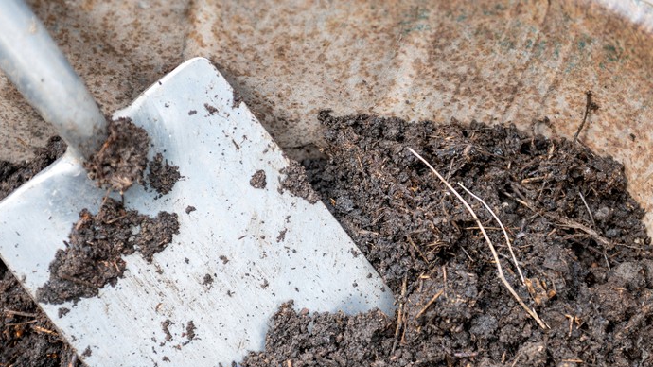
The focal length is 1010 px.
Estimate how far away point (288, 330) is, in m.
0.673
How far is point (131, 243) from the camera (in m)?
0.664
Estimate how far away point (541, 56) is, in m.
0.672
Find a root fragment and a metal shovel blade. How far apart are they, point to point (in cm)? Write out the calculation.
Root fragment: at (487, 241), depth: about 68.3 cm
Metal shovel blade: at (175, 276), depth: about 67.1 cm
Difference in the image plane: about 21.1 cm
Depth difference = 68.3 - 67.1 = 1.2 cm
Total distance = sqrt(difference in the image plane^2 + depth difference^2) = sqrt(21.1^2 + 1.2^2) = 21.1 cm
